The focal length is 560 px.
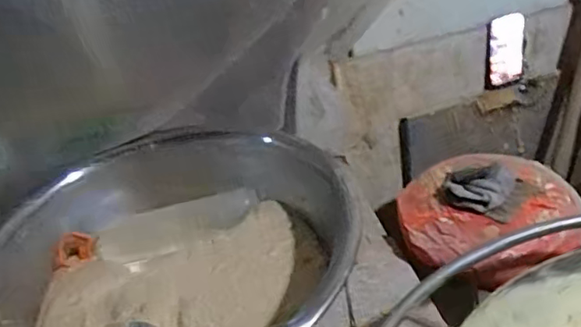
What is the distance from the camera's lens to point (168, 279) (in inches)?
40.17

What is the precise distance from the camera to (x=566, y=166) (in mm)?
1299

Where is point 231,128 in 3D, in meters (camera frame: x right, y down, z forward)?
(-0.112, -0.068, 1.132)

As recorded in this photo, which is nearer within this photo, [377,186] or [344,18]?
[344,18]

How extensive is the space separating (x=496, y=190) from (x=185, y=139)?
0.601 metres

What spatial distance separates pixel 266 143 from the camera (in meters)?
1.091

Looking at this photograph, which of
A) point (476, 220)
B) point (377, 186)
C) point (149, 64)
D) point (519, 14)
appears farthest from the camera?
point (377, 186)

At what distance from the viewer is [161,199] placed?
3.748 ft

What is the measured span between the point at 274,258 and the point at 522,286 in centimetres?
45.4

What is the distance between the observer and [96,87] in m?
1.096

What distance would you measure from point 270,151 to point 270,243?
184 mm

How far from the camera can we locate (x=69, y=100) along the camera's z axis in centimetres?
110.6

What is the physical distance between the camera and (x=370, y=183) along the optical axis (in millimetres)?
1339

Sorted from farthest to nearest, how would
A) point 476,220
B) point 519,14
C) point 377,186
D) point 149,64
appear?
point 377,186, point 519,14, point 149,64, point 476,220

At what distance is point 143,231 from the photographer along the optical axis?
110.8 centimetres

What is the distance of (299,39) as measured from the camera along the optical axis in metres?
1.074

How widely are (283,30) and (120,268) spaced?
20.69 inches

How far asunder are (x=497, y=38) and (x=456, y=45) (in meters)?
0.088

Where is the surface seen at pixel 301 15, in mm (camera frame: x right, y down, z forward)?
(25, -272, 1053)

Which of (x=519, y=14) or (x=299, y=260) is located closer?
(x=299, y=260)

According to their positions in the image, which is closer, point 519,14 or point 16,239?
point 16,239

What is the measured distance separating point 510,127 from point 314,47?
0.526 m

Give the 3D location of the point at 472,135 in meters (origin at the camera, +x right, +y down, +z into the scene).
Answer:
(0.431, -0.065, 1.288)
